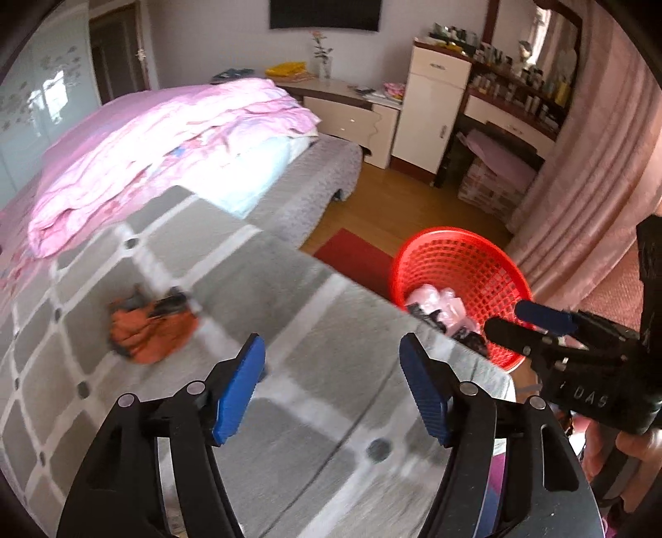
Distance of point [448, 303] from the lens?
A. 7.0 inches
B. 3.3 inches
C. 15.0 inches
C. 15.0 inches
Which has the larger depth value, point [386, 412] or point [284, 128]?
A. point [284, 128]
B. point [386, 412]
A. point [284, 128]
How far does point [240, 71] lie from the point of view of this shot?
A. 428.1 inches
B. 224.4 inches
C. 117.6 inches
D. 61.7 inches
D. 61.7 inches
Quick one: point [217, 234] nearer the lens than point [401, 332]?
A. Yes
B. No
B. No
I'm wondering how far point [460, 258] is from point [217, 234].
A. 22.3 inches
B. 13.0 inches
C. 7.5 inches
B. 13.0 inches
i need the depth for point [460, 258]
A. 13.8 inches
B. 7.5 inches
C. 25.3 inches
A. 13.8 inches
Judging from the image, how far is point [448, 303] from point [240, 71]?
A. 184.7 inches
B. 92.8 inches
B. 92.8 inches
